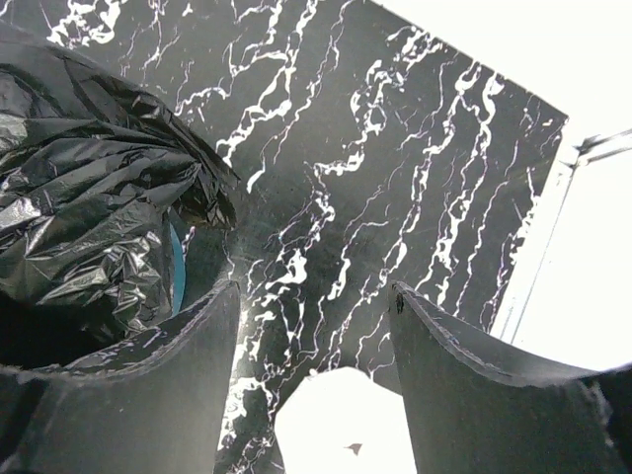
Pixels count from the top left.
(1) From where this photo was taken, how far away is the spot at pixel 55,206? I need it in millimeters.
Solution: 151
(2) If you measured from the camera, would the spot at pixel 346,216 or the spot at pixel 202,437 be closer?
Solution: spot at pixel 202,437
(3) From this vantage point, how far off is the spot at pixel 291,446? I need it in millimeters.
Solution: 407
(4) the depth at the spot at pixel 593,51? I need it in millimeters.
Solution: 431
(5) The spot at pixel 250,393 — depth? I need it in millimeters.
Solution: 434
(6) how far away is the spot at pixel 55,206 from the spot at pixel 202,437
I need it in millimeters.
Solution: 111
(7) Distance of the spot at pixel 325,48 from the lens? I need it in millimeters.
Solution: 478
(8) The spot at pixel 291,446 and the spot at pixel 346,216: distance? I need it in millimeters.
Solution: 262
